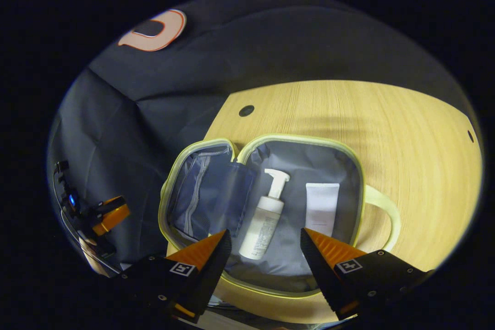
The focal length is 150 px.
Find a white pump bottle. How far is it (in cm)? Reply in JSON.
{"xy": [269, 209], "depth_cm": 22.5}
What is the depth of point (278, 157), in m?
0.272
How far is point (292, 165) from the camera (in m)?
0.262
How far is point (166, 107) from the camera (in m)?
0.470
